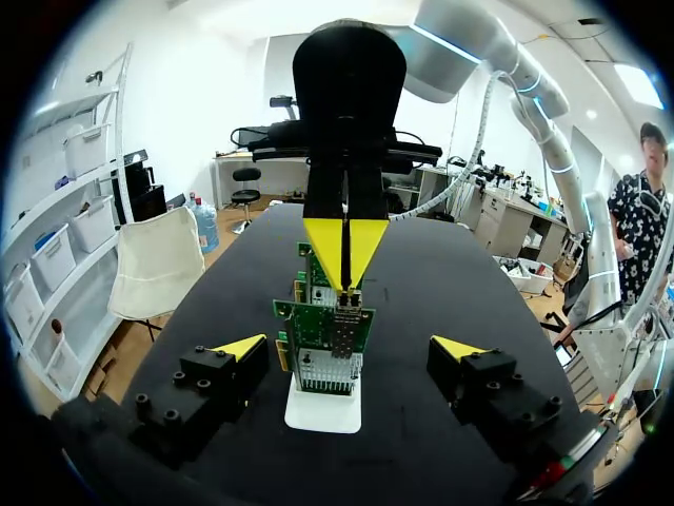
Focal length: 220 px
Depth of the surface at (392,179) from the viewer?
Roughly 8.8 ft
Say which is nearer to the lens: the surface at (454,158) or the surface at (192,239).
The surface at (192,239)
If you measured straight from the surface at (176,144) to the surface at (392,179) with a ruler, what would you get?
Roughly 8.5 ft
What's the distance from my viewpoint to the surface at (315,197)?
Roughly 0.4 ft
